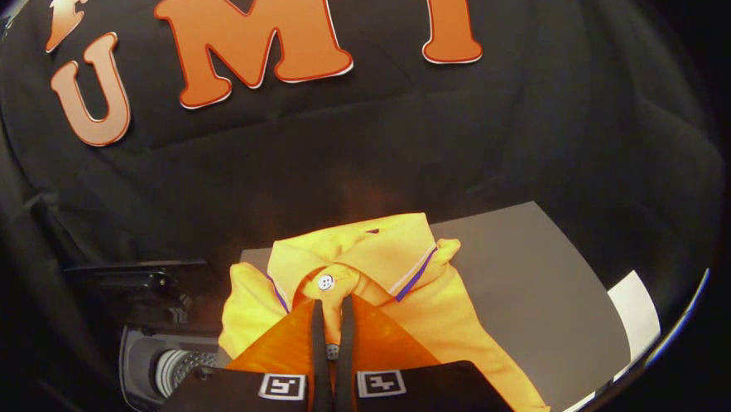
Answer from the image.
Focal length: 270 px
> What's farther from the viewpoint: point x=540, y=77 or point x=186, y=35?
point x=540, y=77
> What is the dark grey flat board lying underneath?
The yellow shirt
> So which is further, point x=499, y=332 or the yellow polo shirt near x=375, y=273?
point x=499, y=332
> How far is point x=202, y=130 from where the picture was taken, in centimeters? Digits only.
49.8
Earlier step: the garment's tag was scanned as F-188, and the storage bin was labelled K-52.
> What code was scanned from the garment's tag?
F-188
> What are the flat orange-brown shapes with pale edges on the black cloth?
They are cut-out letters.
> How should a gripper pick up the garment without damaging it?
Pinch a fold of the fabric gently and lift slowly, without pulling on the buttons.
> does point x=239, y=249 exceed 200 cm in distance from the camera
no
